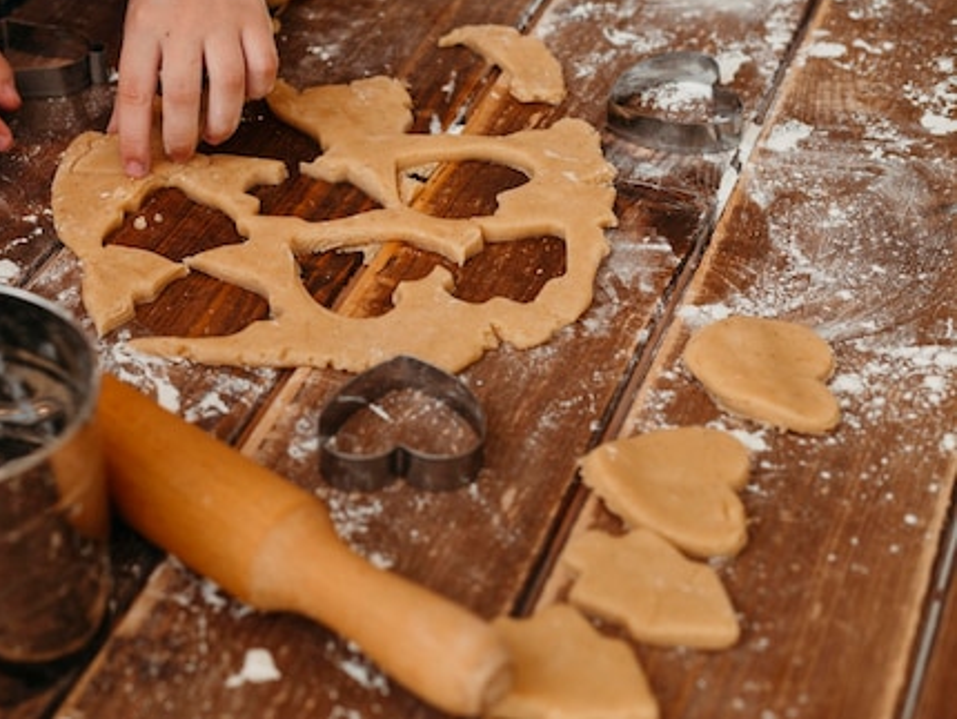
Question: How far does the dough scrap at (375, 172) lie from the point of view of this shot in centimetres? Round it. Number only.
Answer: 112

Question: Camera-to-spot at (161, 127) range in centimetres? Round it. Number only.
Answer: 115

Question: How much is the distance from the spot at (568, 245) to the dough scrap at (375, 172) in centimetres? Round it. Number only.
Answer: 10

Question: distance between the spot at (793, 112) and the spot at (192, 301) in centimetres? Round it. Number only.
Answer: 32

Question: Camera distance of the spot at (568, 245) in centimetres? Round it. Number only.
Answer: 107

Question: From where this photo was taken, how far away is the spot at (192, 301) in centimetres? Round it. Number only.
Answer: 105

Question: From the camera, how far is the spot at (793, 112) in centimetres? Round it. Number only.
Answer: 117

